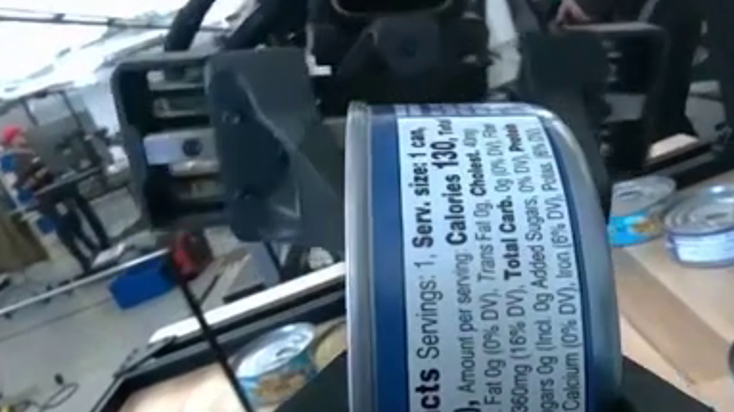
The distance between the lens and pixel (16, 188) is 4468 millimeters.
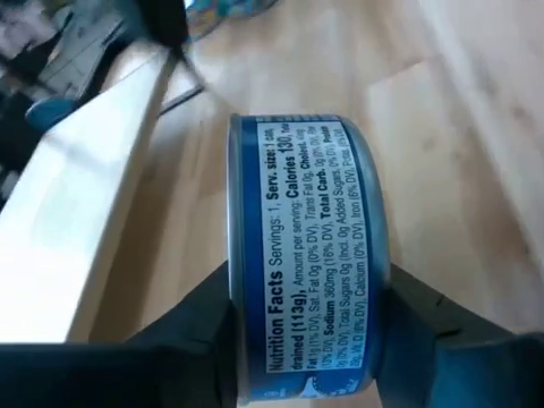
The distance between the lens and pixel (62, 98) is 496 millimeters.
